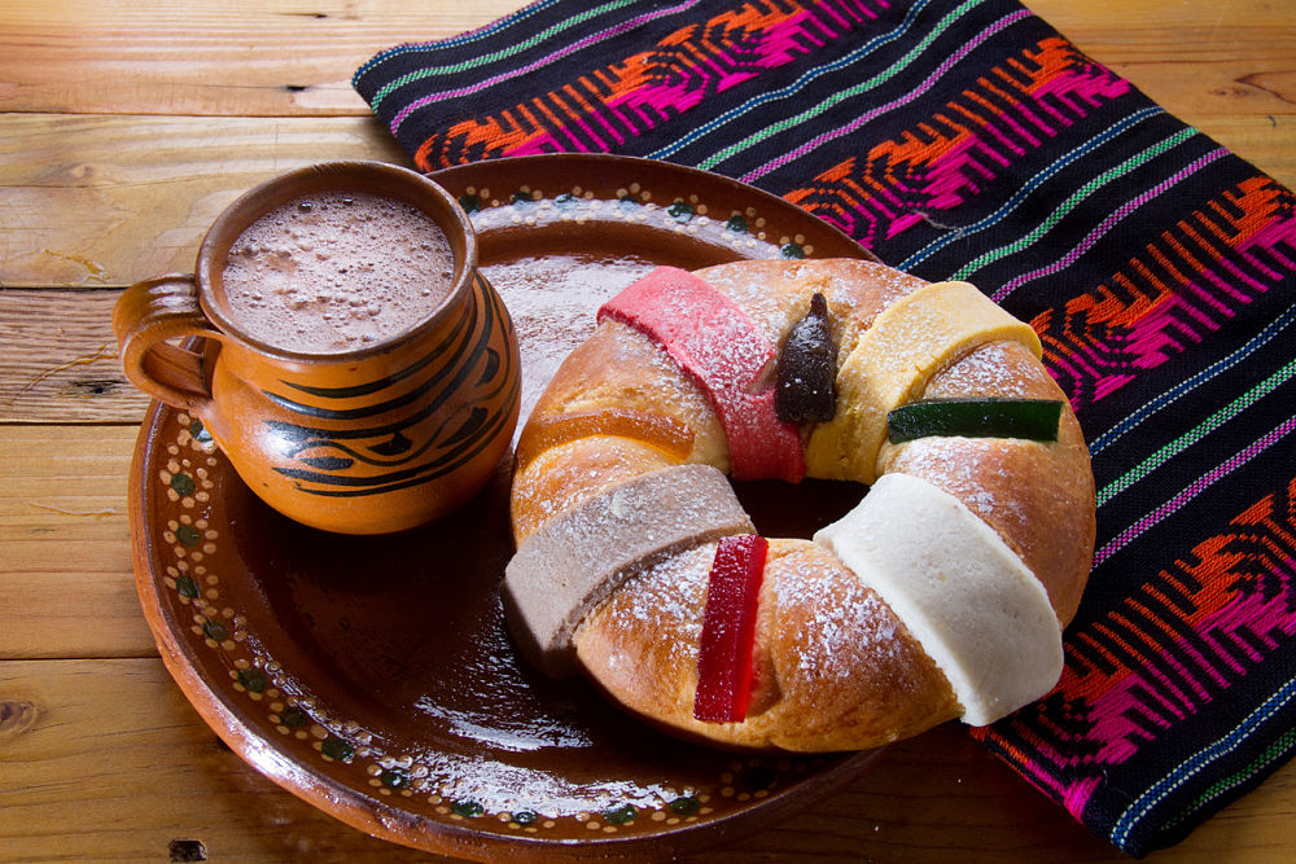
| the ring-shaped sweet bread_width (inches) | 7.0 |
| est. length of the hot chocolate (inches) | 2.7 |
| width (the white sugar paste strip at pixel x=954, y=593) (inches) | 1.5 |
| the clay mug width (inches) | 4.7 |
